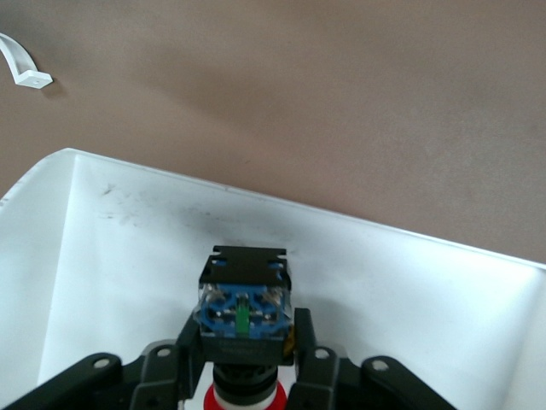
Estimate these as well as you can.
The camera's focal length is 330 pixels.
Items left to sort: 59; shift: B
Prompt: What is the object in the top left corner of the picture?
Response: It is a curved white piece with a flat foot at its end, partly cut off by the edge of the picture.

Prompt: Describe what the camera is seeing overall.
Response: A black gripper holds a part with a black and blue body, a green piece in its middle and a red section at the bottom, over a white bin. The bin sits on a plain brown surface, and a curved white piece lies near the top left corner.

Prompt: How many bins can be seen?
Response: One bin can be seen.

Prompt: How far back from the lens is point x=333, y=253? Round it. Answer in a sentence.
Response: In this image, the depth of point x=333, y=253 is roughly 27 cm.

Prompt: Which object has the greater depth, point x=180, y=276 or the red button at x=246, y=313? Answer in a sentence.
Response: Ranking point x=180, y=276 and the red button at x=246, y=313 by depth, the farther comes out as point x=180, y=276.

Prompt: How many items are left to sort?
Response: There are 59 items left to sort.

